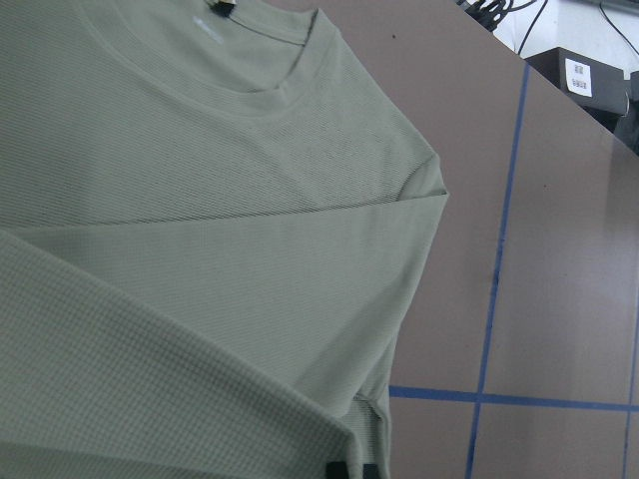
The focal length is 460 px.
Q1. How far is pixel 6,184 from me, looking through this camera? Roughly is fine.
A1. 24 cm

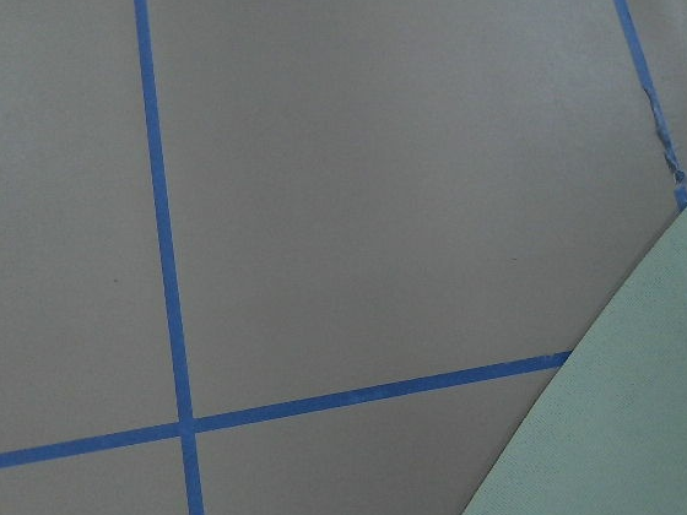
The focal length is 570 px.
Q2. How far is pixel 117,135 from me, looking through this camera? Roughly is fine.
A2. 45 cm

